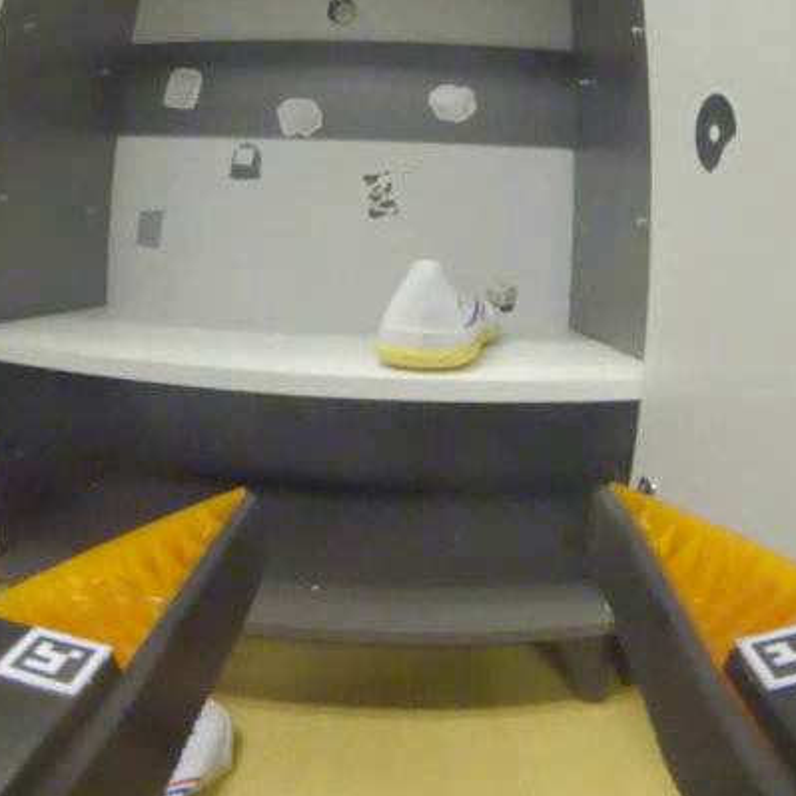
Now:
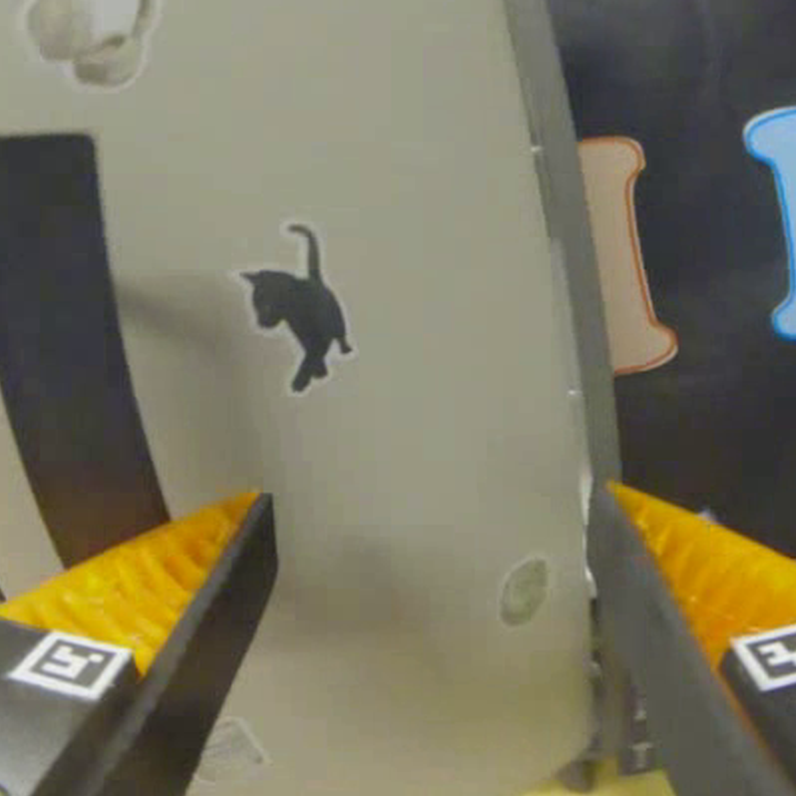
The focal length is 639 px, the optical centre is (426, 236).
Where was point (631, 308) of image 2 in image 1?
hidden
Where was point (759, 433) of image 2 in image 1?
hidden
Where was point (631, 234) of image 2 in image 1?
hidden
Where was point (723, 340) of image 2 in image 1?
hidden
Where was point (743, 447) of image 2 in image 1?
hidden
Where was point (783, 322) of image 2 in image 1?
hidden
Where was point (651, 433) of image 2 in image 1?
hidden
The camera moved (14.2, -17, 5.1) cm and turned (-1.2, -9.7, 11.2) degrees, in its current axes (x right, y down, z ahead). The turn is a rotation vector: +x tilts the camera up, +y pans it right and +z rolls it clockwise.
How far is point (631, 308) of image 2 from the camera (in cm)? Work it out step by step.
Same point in image 1: hidden, so can't triangulate
Estimated depth ~ 78.3 cm
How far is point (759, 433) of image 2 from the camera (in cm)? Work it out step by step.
Same point in image 1: hidden, so can't triangulate
Estimated depth ~ 75.2 cm
